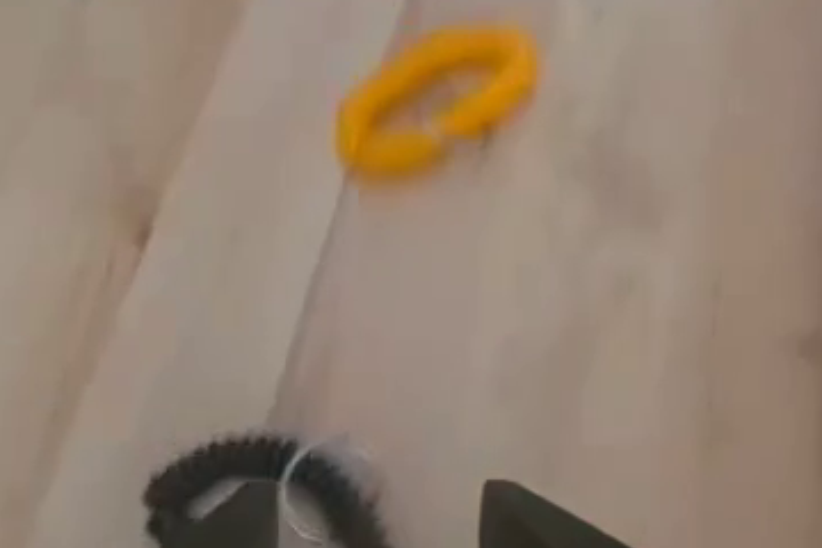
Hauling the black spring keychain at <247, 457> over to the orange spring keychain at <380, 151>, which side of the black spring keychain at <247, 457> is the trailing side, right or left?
Left.
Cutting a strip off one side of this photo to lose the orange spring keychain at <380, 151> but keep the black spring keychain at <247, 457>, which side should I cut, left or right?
Right.
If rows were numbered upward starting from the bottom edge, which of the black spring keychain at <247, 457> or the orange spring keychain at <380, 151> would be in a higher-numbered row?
The orange spring keychain.
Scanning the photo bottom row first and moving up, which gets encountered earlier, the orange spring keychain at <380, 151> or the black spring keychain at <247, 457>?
The black spring keychain.
